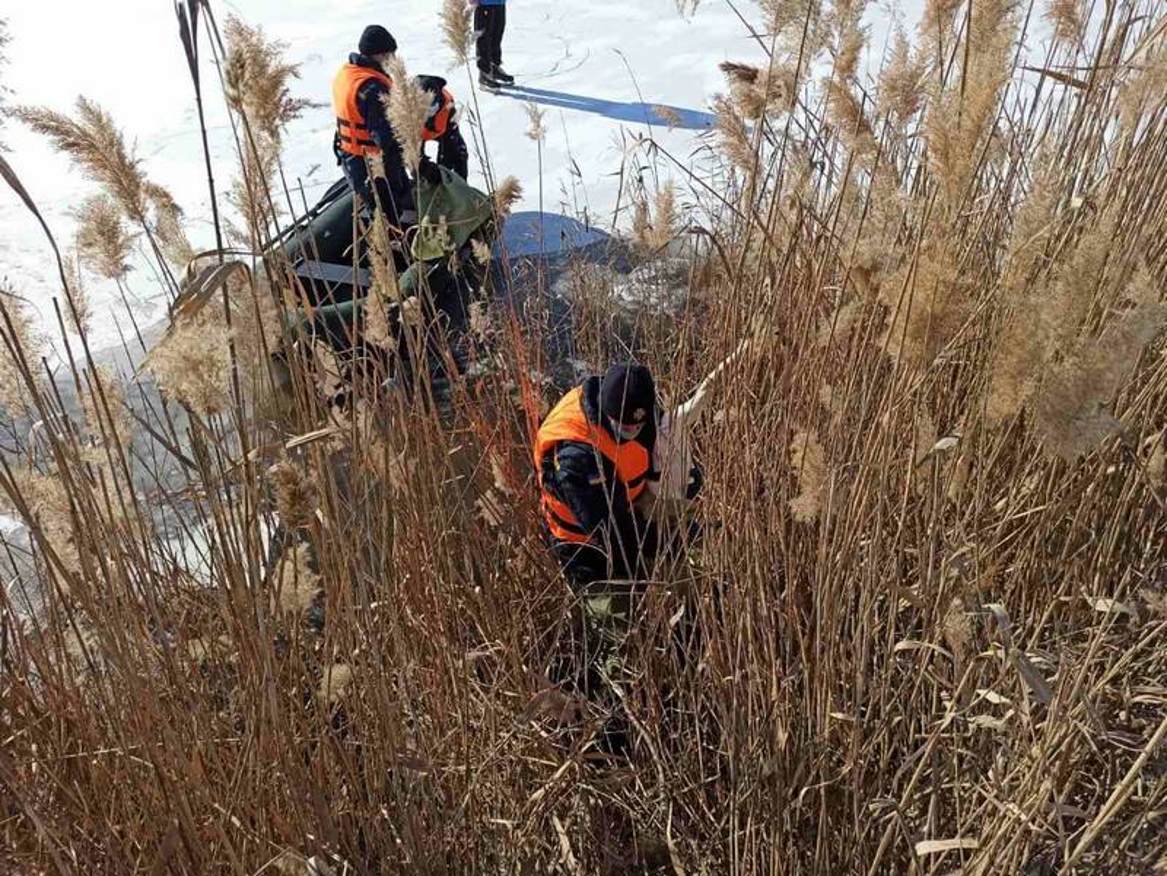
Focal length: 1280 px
> camera distance: point (457, 682) less than the orange life vest at (603, 443)?
Yes
> Check: the rescue worker at (598, 475) nearer than 2 m to camera?
No
> From the camera's point of view, is point (457, 593) more than 9 m away?
No
> Check: point (769, 726) nearer than 1.4 m to camera?
No
> Tell me the distance between point (1055, 403) and the rescue worker at (598, 475). Give it in meters. No need to be exact.
1.9
